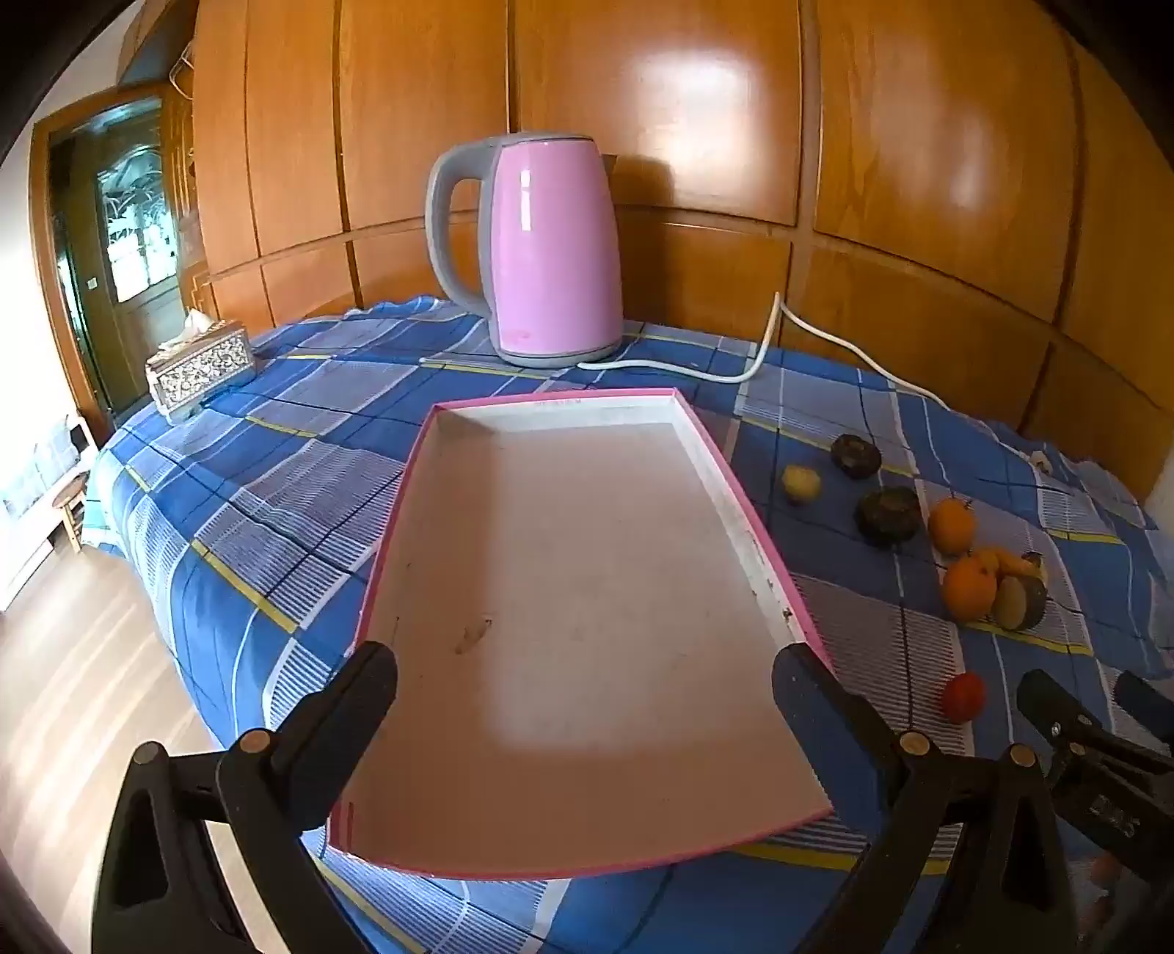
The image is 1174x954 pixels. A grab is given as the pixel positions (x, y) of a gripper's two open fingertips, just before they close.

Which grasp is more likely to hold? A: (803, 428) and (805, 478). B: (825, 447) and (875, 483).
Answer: B

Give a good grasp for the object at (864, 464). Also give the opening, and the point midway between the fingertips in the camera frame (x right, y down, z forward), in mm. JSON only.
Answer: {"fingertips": [[818, 451], [888, 481]], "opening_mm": 63, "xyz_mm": [213, -36, 309]}

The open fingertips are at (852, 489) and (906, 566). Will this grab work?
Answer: Yes

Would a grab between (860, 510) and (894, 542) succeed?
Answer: No

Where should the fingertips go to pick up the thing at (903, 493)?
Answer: [[845, 496], [925, 548]]

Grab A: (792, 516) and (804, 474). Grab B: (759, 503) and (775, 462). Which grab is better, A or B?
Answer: A

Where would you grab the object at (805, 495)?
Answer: [[779, 464], [819, 521]]

